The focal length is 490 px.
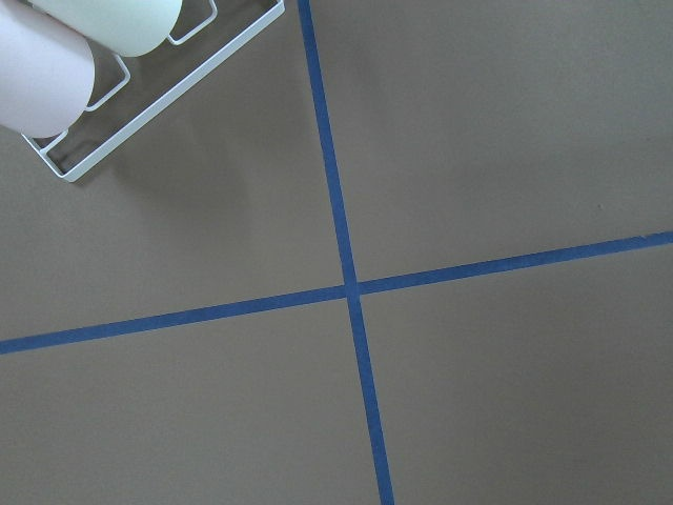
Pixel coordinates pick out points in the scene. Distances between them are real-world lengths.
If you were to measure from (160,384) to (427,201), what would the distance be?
0.25 metres

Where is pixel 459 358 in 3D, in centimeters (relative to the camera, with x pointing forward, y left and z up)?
(37.1, -9.2, -7.8)

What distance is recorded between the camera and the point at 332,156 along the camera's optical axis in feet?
1.27

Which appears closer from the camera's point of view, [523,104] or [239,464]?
[239,464]

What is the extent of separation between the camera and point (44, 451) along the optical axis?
36.0cm

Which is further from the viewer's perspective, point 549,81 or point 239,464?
point 549,81

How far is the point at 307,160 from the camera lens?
1.271 feet

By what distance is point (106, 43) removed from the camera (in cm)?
29.7

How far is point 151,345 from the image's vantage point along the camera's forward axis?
0.37 meters

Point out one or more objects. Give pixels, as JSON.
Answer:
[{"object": "cup rack", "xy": [137, 62]}]

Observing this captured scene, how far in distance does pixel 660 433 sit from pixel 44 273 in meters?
0.48

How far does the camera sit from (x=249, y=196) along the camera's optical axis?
0.38 meters

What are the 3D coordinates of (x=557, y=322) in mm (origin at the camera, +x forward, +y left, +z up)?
(374, -169, -51)

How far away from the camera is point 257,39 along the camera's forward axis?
15.72 inches

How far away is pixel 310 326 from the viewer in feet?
1.22

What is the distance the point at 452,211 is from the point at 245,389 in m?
0.21

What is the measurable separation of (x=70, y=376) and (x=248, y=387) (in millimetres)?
134

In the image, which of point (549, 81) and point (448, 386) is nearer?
point (448, 386)
